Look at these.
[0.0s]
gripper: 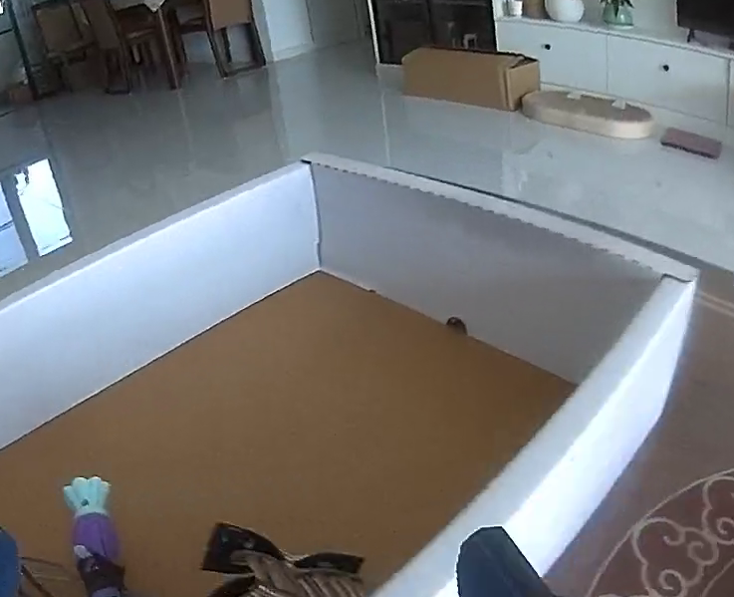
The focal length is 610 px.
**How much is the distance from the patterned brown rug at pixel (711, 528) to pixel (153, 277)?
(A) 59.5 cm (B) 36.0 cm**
B

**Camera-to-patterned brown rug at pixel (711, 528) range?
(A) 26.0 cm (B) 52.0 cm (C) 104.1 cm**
A

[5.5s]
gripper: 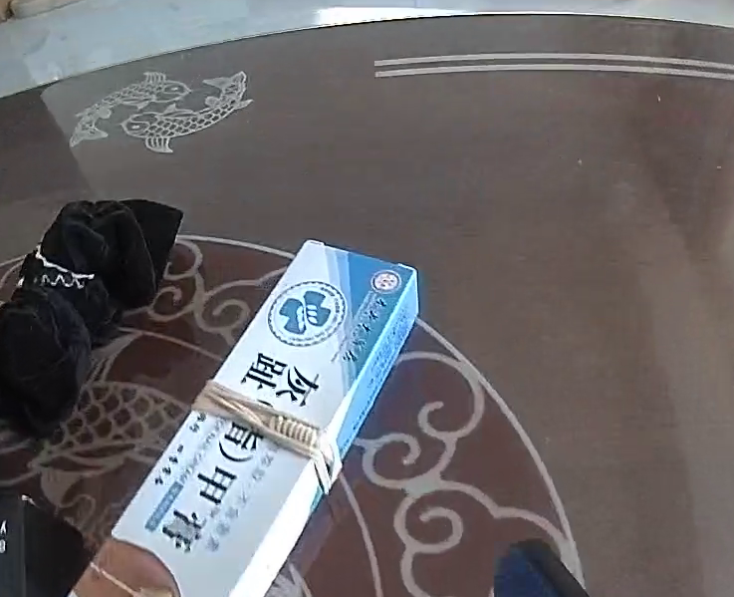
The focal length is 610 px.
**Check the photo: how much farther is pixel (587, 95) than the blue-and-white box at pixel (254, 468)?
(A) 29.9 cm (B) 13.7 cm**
B

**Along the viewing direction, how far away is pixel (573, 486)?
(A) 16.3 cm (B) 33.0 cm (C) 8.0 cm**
A

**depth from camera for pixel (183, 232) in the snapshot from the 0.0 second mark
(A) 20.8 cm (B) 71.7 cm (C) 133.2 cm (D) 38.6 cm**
D

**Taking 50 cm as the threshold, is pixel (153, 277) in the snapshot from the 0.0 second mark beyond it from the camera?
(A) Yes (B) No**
B

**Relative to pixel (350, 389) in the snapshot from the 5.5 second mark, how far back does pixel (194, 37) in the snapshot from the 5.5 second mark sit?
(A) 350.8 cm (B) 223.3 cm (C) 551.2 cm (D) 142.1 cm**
D

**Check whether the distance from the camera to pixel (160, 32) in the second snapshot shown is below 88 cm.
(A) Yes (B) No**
B

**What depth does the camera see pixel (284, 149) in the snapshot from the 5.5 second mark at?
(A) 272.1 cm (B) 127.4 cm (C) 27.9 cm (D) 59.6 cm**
C

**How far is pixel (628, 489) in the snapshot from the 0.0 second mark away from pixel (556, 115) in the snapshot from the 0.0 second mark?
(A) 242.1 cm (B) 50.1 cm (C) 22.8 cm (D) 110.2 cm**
A

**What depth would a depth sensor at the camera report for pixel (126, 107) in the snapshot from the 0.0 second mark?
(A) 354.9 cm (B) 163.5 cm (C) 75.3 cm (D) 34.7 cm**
A

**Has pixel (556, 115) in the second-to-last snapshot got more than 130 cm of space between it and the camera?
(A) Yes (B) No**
A

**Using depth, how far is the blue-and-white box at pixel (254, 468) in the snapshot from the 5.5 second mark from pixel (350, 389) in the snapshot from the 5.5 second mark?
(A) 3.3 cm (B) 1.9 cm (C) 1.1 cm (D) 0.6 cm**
A

